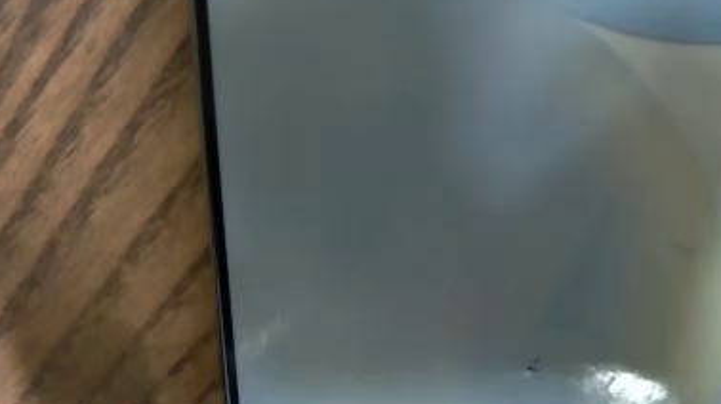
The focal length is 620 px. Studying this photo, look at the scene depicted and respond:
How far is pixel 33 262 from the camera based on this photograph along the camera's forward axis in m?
0.098

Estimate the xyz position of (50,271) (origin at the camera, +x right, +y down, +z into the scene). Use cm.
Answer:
(-4.6, 1.0, 9.8)

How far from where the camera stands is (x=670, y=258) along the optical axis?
0.072m

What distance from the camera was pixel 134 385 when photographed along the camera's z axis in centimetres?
10.5

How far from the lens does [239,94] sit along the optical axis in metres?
0.075

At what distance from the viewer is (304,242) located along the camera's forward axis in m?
0.081

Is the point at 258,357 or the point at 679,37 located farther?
the point at 258,357

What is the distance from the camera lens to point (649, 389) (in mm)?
80

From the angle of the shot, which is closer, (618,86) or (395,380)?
(618,86)

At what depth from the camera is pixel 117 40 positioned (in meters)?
0.082

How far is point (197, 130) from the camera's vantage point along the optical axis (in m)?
0.084

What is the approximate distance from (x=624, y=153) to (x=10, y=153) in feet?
0.266

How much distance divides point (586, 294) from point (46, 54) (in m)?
0.075

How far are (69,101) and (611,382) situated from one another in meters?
0.081

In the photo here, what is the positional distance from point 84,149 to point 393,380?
0.052m

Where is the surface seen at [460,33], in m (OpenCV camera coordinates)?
(0.011, -0.018, 0.067)

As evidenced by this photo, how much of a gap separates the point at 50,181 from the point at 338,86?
0.046 m

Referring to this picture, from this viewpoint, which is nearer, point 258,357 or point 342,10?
point 342,10

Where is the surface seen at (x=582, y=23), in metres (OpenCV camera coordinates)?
(0.024, -0.019, 0.064)

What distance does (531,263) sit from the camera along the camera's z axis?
76 mm
